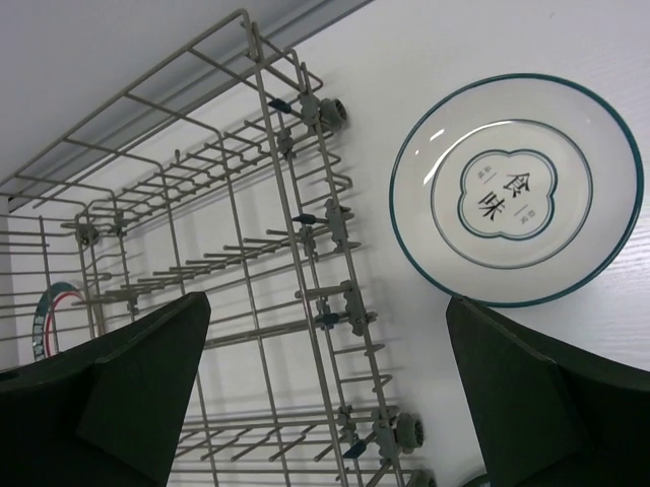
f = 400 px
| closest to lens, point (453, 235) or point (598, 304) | point (598, 304) |
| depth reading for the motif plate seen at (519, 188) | 0.351 m |
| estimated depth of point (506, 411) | 0.101 m |
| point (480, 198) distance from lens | 0.366 m |
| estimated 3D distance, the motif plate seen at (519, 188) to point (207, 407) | 0.456 m |
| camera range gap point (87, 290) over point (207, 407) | 0.105 m |
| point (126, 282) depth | 0.606 m |
